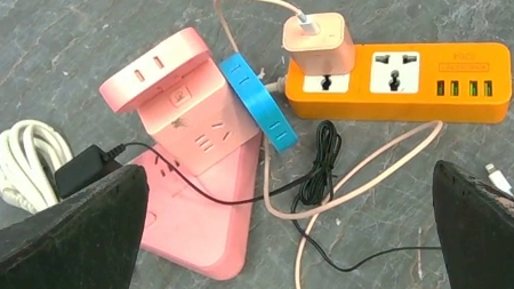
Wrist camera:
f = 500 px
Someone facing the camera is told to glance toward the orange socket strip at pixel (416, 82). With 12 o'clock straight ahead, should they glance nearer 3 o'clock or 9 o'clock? 9 o'clock
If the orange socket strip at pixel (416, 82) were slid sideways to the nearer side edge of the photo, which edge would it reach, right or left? right
